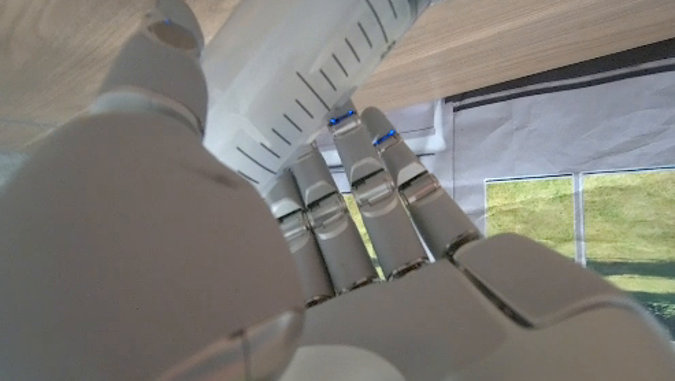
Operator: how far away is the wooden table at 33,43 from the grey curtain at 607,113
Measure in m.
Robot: 0.620 meters
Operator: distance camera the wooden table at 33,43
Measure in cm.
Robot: 28.5 centimeters
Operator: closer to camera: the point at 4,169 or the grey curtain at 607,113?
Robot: The grey curtain at 607,113
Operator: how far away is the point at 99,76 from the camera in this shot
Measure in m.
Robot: 0.351 meters
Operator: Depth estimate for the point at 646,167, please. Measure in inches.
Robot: 14.2 inches
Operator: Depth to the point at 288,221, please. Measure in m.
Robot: 0.126 meters
